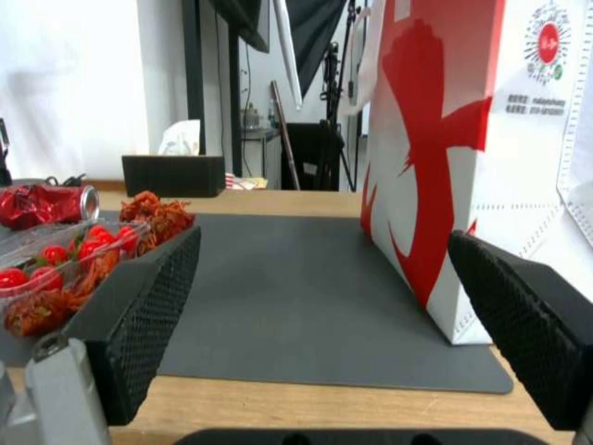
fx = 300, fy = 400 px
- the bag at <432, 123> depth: 10.8 in
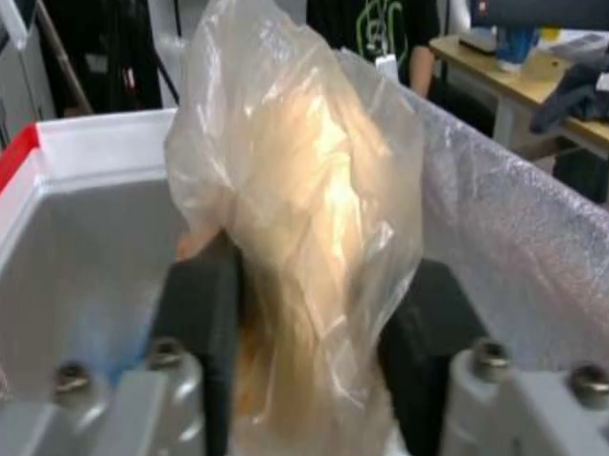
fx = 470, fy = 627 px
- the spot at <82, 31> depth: 92.1 in
